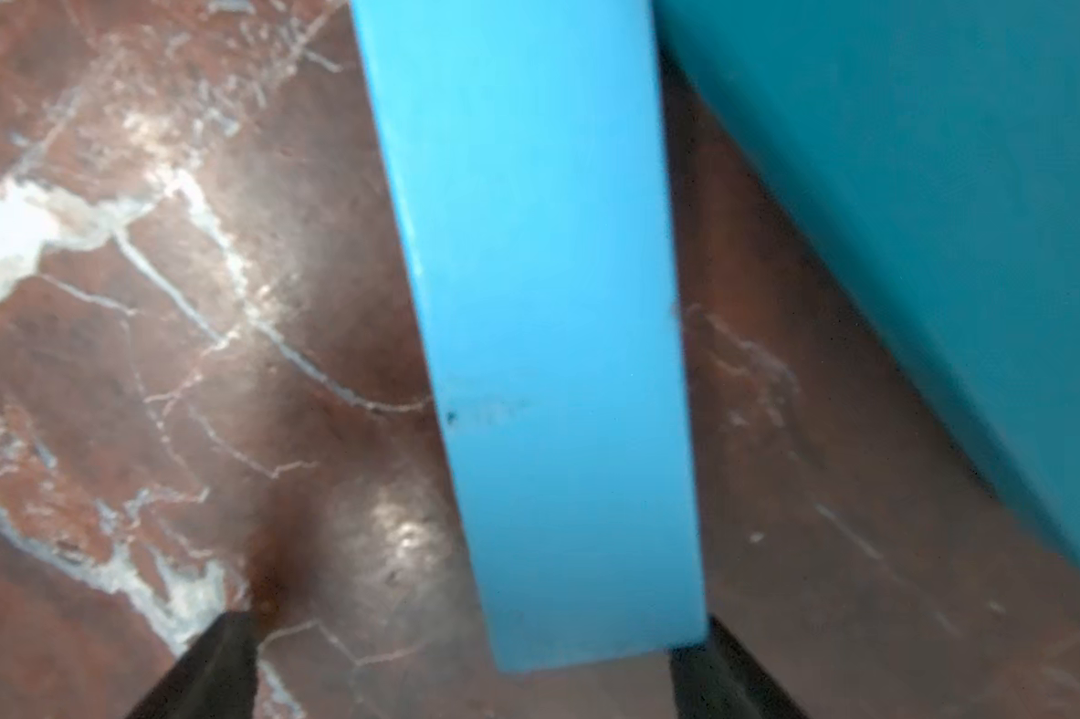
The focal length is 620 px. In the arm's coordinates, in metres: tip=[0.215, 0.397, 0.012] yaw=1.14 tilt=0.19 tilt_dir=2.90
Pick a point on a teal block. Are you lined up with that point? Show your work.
Teal block: at (980, 192)
Spot straight below the gripper: (466, 619)
Error right in the image ≈ 0.052 m
Error up in the image ≈ 0.067 m
Image right, in the arm's axes = (cos(yaw), sin(yaw)) = (cos(1.14), sin(1.14)) = (0.418, 0.909)
Image up, in the arm's axes = (-sin(yaw), cos(yaw)) = (-0.909, 0.418)
Move = error right · image right + error up · image up = 0.052 · (0.418, 0.909) + 0.067 · (-0.909, 0.418) = (-0.039, 0.075) m
Goal = tip + move = (0.215, 0.397) + (-0.039, 0.075) = (0.176, 0.472) m
Length of the move = √((-0.039)² + 0.075²) = 0.085 m
Lined up (within 0.02 m)? 0.085 ≥ 0.02, so no
